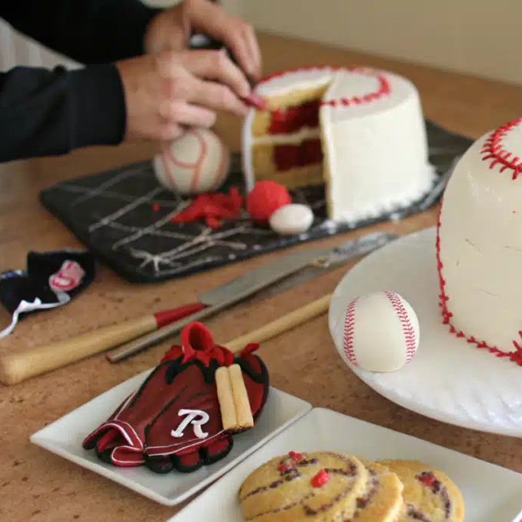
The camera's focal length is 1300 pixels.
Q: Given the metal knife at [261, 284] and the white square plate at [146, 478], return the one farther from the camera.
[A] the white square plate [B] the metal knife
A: B
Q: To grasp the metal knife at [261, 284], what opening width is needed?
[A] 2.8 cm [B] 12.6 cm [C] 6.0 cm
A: A
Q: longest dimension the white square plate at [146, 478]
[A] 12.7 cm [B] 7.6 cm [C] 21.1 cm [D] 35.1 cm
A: C
